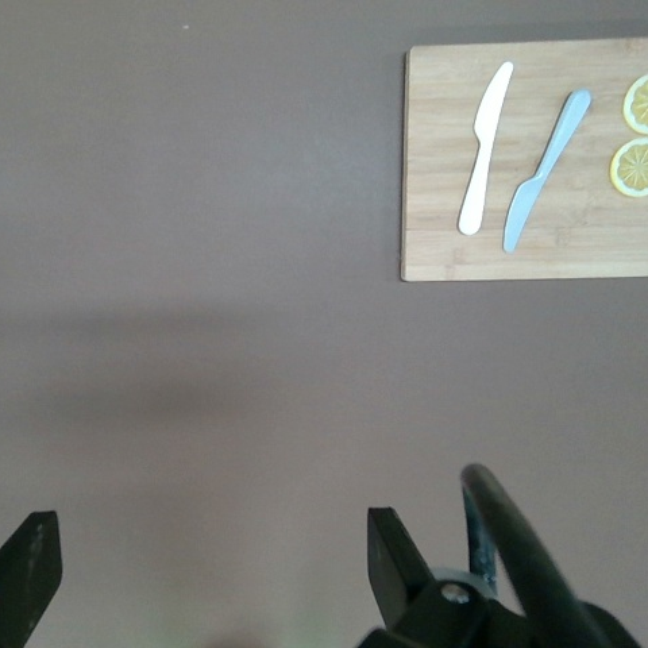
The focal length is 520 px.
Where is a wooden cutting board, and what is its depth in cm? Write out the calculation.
Position in the image: (587, 230)
Edges: (539, 42), (539, 277)
Size in pixels = 277 - 42 = 235 px
True size ≈ 23.8 cm
Distance from the camera = focal length · true size / size in pixels = 520 · 23.8 / 235 = 52.7 cm
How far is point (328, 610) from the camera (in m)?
0.646
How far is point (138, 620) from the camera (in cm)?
65.6
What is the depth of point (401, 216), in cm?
56.2
